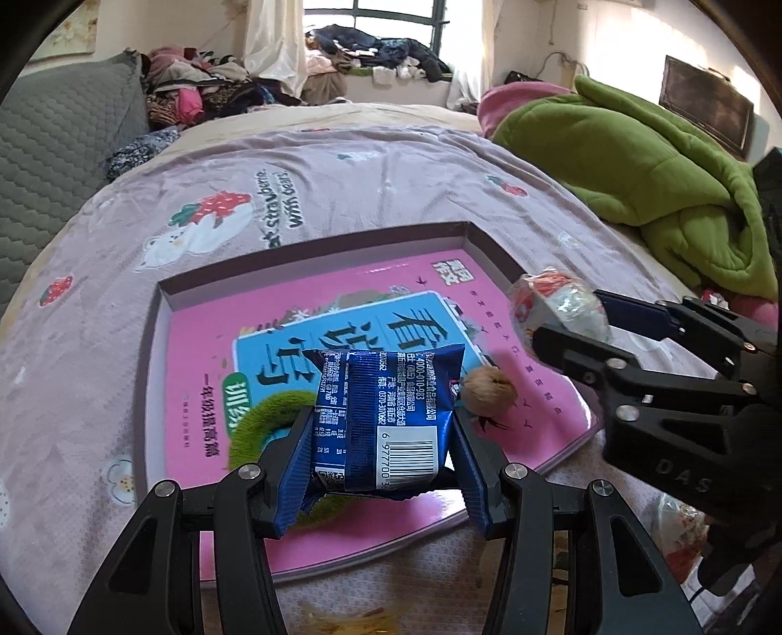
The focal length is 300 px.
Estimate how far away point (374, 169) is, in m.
0.42
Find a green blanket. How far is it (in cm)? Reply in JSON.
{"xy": [617, 161], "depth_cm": 38.3}
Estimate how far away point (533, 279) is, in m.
0.15
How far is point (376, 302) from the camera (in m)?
0.24
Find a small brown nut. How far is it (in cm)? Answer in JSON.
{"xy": [489, 393], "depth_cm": 16.6}
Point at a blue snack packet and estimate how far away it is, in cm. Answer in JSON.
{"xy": [384, 409], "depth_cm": 10.7}
